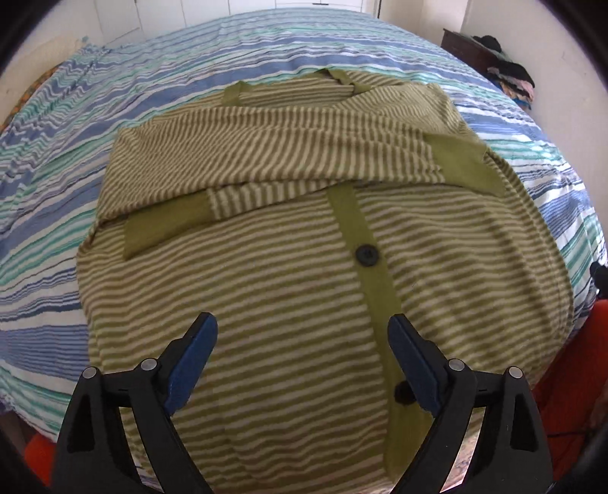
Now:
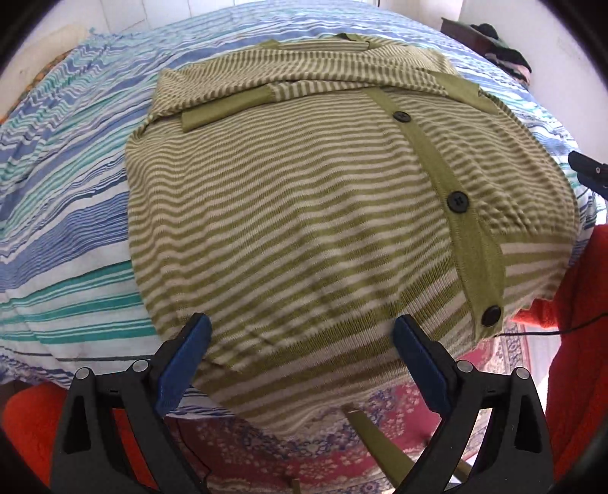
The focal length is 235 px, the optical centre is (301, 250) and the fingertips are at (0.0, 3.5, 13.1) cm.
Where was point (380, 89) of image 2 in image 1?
[352, 186]
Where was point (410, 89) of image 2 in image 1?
[393, 182]
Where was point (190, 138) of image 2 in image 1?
[130, 271]
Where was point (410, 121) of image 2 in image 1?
[377, 262]
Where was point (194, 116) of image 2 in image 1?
[134, 234]
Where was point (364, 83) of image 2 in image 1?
[330, 181]
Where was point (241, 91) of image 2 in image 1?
[180, 197]
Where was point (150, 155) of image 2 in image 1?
[95, 290]
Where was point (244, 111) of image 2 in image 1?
[181, 235]
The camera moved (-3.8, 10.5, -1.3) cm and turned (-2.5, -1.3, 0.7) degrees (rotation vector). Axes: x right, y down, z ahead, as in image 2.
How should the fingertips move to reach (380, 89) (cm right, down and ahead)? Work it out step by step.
In image 1: (352, 186)
Lens distortion: too large to triangulate
Estimated depth ≈ 18.3 cm
Right of the camera ≈ 7.9 cm
Down from the camera ≈ -16.0 cm
Offset = (right, down, depth) - fingertips = (7.9, -16.0, 18.3) - (0.0, 3.5, 13.1) = (7.9, -19.5, 5.2) cm
If I closed now, would that point be between the fingertips? no
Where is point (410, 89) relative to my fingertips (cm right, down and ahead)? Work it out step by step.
In image 1: (393, 182)
Lens distortion: too large to triangulate
Estimated depth ≈ 18.5 cm
Right of the camera ≈ 11.6 cm
Down from the camera ≈ -17.1 cm
Offset = (right, down, depth) - fingertips = (11.6, -17.1, 18.5) - (0.0, 3.5, 13.1) = (11.6, -20.6, 5.4) cm
If I closed now, would that point be between the fingertips? no
